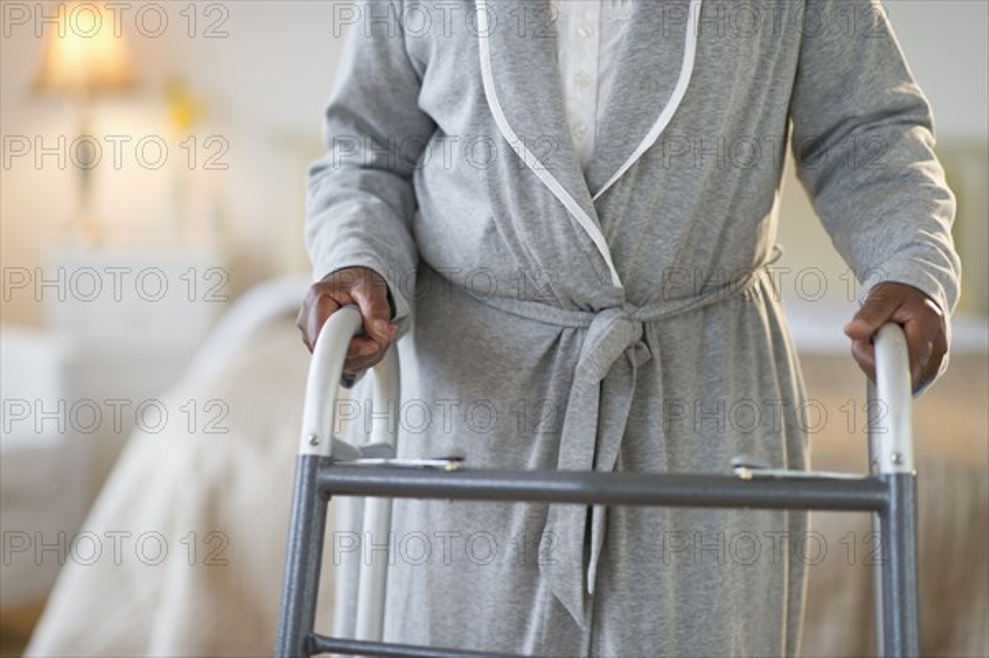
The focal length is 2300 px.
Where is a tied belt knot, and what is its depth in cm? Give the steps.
Position in the image: (599, 418)
Edge pixels: (556, 596), (632, 305)
Size in the image = √((632 − 556)² + (596 − 305)²) = 301 px
True size ≈ 25.7 cm
Distance from the camera = focal length × true size / size in the image = 2300 × 25.7 / 301 = 196.4 cm
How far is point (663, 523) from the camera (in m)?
1.980
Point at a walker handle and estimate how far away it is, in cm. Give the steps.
Position in the image: (330, 383)
Edge pixels: (330, 455), (353, 305)
Size in the image = √((353 − 330)² + (455 − 305)²) = 152 px
True size ≈ 11.7 cm
Distance from the camera = focal length × true size / size in the image = 2300 × 11.7 / 152 = 177.0 cm
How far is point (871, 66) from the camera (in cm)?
199.4
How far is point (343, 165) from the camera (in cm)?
212.1
